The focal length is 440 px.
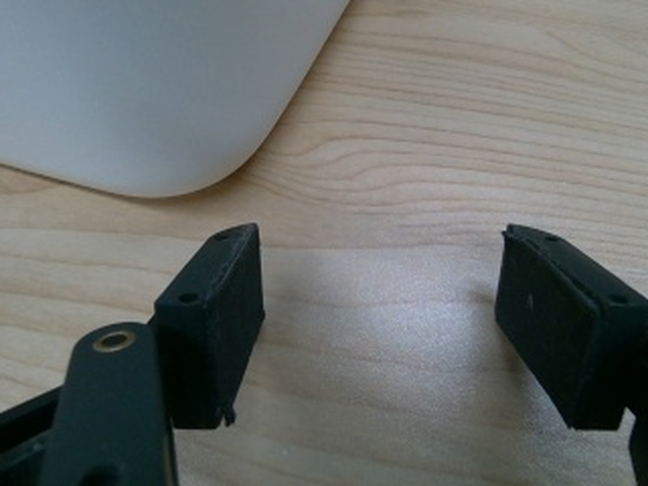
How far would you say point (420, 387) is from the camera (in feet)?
0.325

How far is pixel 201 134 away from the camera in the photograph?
10.7 cm

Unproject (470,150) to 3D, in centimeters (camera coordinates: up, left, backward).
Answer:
(2.8, -4.5, -13.1)

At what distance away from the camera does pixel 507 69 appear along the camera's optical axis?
0.483 feet

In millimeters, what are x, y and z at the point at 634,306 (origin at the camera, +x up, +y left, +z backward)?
(-9, -45, -61)

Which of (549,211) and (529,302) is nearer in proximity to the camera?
(529,302)

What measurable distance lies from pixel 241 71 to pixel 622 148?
4.42 inches

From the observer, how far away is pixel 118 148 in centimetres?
10.6

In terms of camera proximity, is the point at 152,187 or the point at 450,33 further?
the point at 450,33

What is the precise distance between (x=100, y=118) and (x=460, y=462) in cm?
10.8

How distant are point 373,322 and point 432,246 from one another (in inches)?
1.05

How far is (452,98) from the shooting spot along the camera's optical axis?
0.468 feet

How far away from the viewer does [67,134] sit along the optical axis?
105 mm

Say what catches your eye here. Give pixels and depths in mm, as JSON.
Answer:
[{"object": "white tub", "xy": [120, 82], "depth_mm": 93}]

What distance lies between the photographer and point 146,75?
0.307 feet

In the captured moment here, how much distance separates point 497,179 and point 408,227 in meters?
0.031

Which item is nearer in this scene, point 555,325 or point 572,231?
point 555,325

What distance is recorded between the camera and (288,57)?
0.121 m
